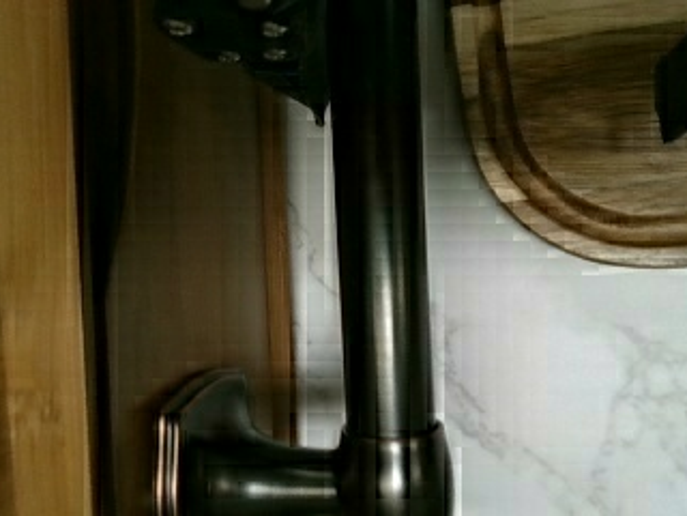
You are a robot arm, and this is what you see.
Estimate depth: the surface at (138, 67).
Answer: About 14.3 centimeters.
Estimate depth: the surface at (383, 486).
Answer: About 15.2 centimeters.
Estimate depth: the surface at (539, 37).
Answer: About 20.6 centimeters.
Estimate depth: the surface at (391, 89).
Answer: About 15.0 centimeters.
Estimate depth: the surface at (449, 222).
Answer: About 22.9 centimeters.
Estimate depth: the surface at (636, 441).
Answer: About 21.9 centimeters.
